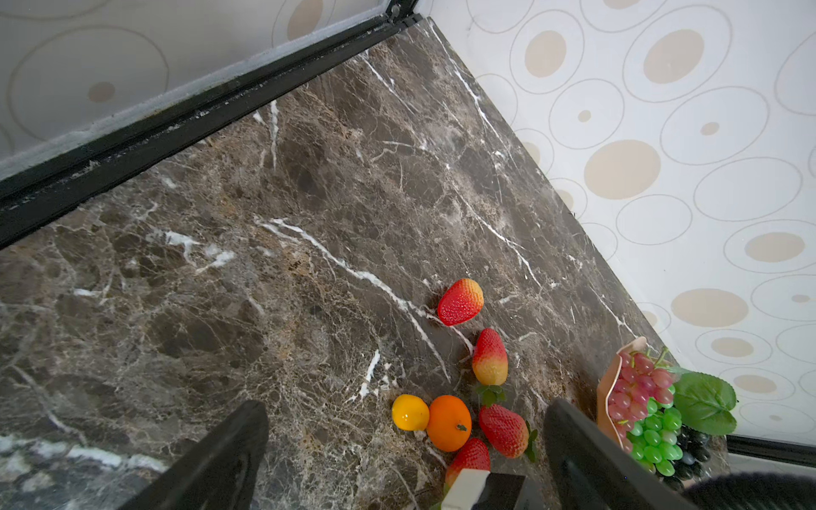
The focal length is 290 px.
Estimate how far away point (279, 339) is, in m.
0.224
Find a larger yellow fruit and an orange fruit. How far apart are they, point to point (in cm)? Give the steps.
Larger yellow fruit: pixel (409, 409), depth ≈ 24.4 cm
Orange fruit: pixel (449, 423), depth ≈ 25.4 cm
Offset across the image ≈ 3.9 cm
Depth offset = 25.4 - 24.4 = 1.0 cm
Straight-line distance = sqrt(offset across the image^2 + depth offset^2) = sqrt(3.9^2 + 1.0^2) = 4.0 cm
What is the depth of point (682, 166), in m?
0.447
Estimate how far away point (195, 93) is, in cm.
27.3
